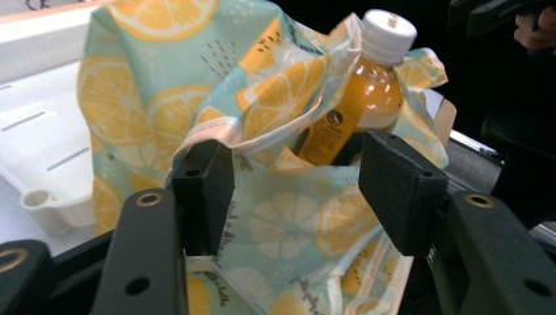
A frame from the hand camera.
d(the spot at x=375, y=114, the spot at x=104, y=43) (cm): 15
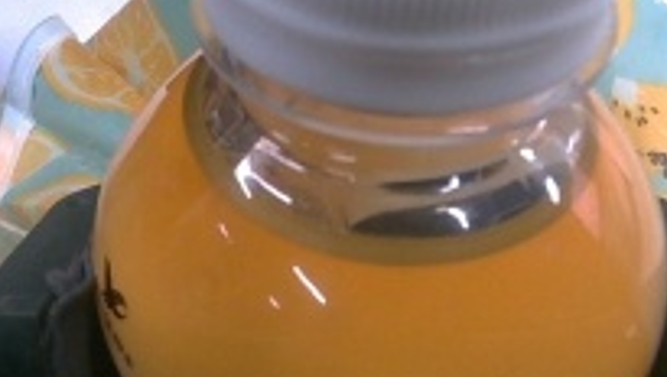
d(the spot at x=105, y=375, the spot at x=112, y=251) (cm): 2
